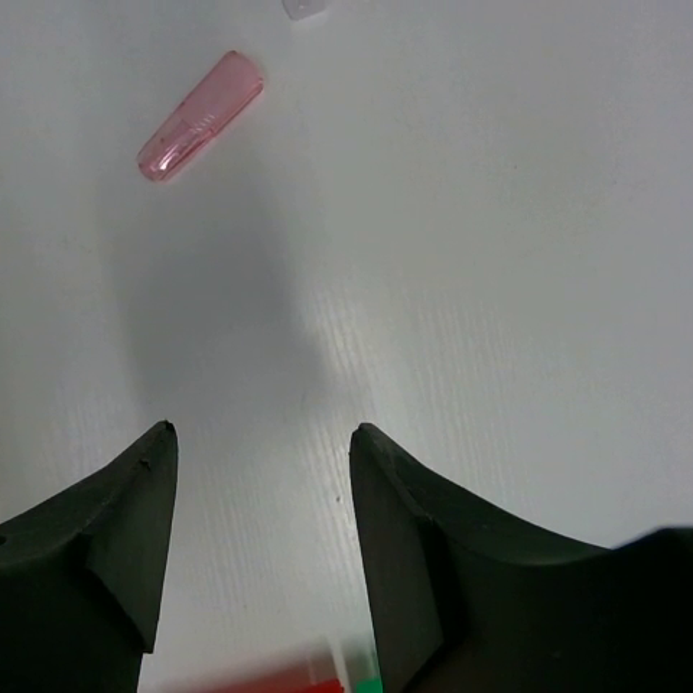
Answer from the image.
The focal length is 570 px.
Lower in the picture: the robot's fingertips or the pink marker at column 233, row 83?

the robot's fingertips

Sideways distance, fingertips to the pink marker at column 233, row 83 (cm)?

1.8cm left

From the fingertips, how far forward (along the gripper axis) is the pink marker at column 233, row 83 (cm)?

23.5cm

